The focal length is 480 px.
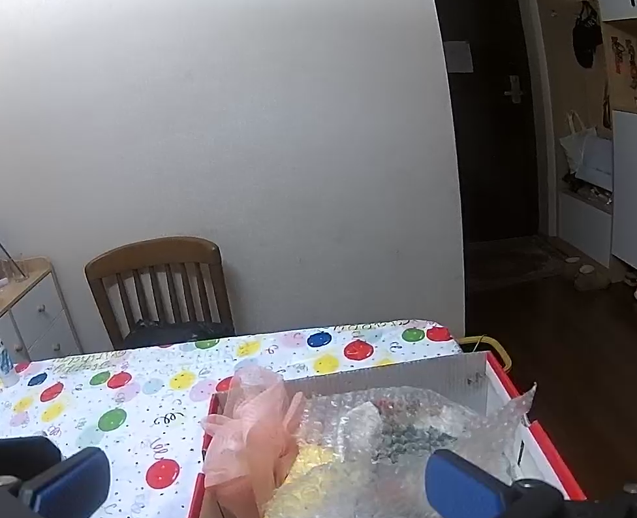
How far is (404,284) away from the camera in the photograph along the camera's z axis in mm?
1503

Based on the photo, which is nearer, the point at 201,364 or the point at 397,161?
the point at 201,364

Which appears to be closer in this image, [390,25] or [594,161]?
[390,25]

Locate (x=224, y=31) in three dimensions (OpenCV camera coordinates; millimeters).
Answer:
(-242, -641, 1236)

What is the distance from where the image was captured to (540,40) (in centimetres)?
261.0

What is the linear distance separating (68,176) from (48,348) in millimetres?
523

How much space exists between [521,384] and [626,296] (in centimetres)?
107.7

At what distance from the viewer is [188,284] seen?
1408mm

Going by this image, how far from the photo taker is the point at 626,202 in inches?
84.77

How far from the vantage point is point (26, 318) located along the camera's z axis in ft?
3.879

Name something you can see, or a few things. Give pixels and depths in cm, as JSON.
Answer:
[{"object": "balloon-print counter", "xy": [124, 410], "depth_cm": 61.9}, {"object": "red box", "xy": [551, 449], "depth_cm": 31.5}]

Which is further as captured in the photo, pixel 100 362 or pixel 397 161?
pixel 397 161

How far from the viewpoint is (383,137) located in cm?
135.9

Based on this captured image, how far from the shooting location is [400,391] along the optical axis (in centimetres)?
40.5

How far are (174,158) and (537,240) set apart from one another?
2538mm

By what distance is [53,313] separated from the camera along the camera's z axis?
1.339 metres

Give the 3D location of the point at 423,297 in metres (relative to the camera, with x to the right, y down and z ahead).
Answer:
(0.335, 0.116, 1.520)

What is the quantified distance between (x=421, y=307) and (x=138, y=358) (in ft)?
3.256
